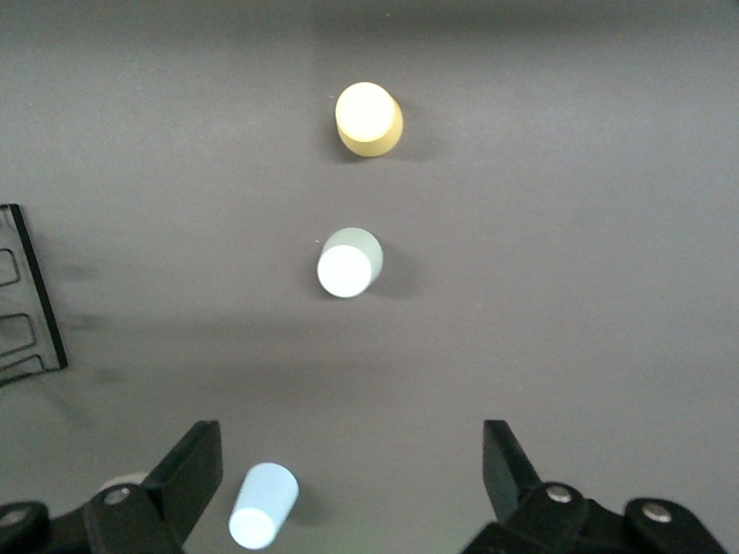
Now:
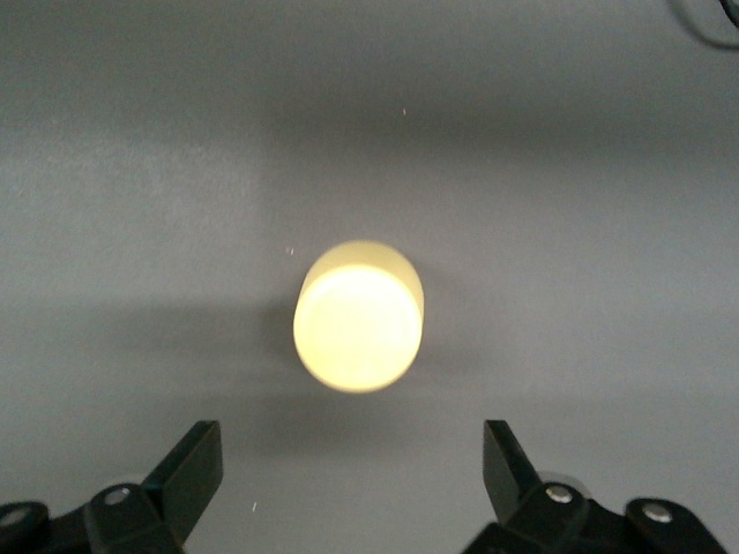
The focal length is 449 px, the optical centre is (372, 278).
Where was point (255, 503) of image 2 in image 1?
[316, 238]
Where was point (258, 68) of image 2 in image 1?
out of view
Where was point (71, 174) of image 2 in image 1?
[213, 62]
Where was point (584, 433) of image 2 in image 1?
[492, 192]
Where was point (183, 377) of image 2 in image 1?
[275, 170]
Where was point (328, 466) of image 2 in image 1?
[353, 216]
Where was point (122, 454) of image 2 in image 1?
[246, 214]
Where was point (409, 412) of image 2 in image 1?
[395, 183]
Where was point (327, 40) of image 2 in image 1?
out of view
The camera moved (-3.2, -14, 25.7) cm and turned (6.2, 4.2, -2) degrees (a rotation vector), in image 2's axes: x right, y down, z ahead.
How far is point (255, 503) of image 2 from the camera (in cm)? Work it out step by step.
Same point in image 1: (316, 238)
Lens distortion: small
Without the rotation = (316, 238) rotated by (-6.2, -4.2, 2) degrees = (283, 284)
Parallax in y = 284 − 503 = -219 px
Pixels from centre = 284 − 278 = 6 px
Depth = (focal length × move down − pixels from centre × move ahead) ÷ parallax = (449 × (-14) − 6 × 25.7) ÷ (-219) = (-6286 − 154.2) ÷ (-219) = -6440.2 ÷ (-219) = 29.4 cm
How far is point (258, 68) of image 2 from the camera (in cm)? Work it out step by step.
Same point in image 1: out of view, so can't triangulate
Estimated depth ≈ 26.3 cm
